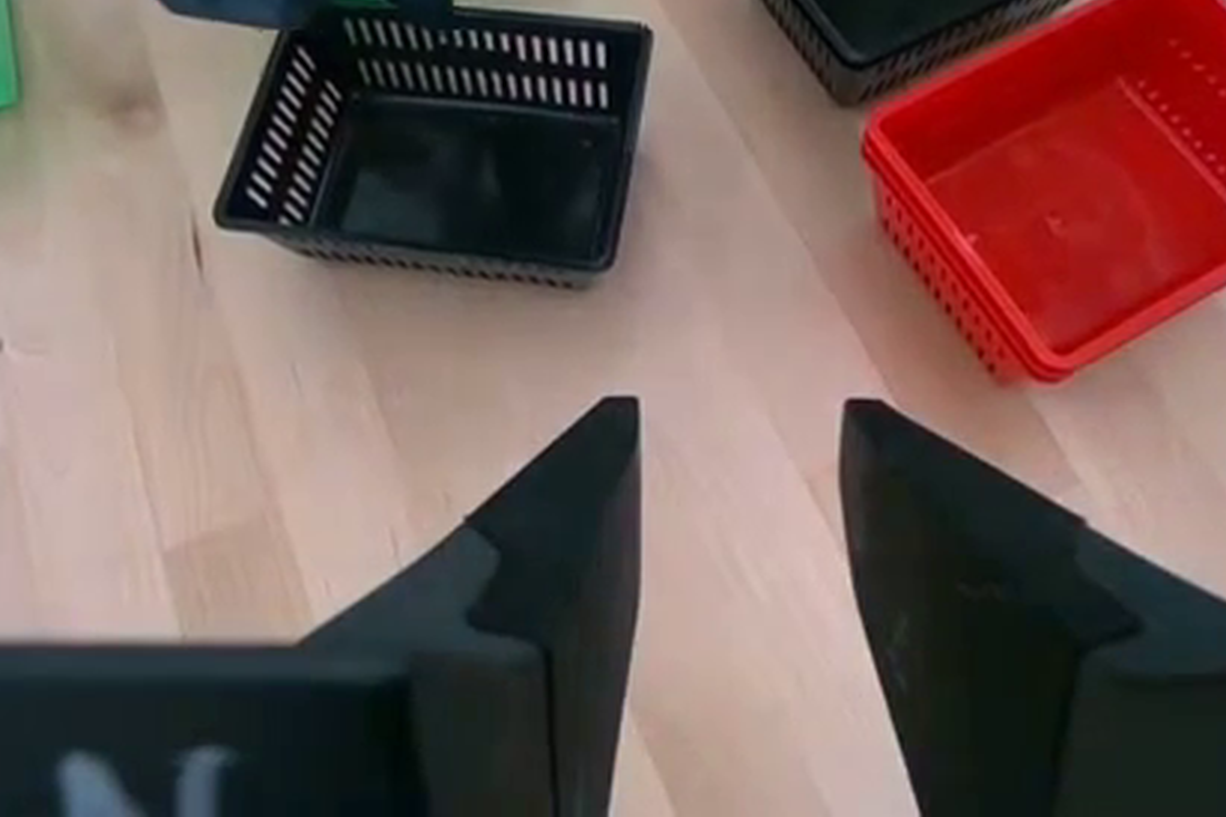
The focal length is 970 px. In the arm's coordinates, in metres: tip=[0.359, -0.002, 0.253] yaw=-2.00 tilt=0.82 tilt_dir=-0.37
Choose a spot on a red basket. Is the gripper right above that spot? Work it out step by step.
Red basket: pixel (1132, 150)
Going straight down, the gripper lands at: (716, 659)
Error right in the image ≈ 0.182 m
Error up in the image ≈ 0.201 m
Image right, in the arm's axes = (cos(yaw), sin(yaw)) = (cos(-2.00), sin(-2.00)) = (-0.416, -0.909)
Image up, in the arm's axes = (-sin(yaw), cos(yaw)) = (0.909, -0.416)
Move = error right × image right + error up × image up = 0.182 × (-0.416, -0.909) + 0.201 × (0.909, -0.416) = (0.107, -0.249) m
New position = tip + move = (0.359, -0.002) + (0.107, -0.249) = (0.466, -0.251) m
Distance to move = √(0.107² + (-0.249)²) = 0.271 m
Lined up (within 0.02 m)? 0.271 ≥ 0.02, so no
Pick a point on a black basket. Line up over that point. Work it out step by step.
Black basket: pixel (878, 13)
Going straight down, the gripper lands at: (716, 659)
Error right in the image ≈ 0.084 m
Error up in the image ≈ 0.284 m
Image right, in the arm's axes = (cos(yaw), sin(yaw)) = (cos(-2.00), sin(-2.00)) = (-0.416, -0.909)
Image up, in the arm's axes = (-sin(yaw), cos(yaw)) = (0.909, -0.416)
Move = error right × image right + error up × image up = 0.084 × (-0.416, -0.909) + 0.284 × (0.909, -0.416) = (0.223, -0.195) m
New position = tip + move = (0.359, -0.002) + (0.223, -0.195) = (0.582, -0.197) m
Distance to move = √(0.223² + (-0.195)²) = 0.296 m
Lined up before moving (within 0.02 m)? 0.296 ≥ 0.02, so no
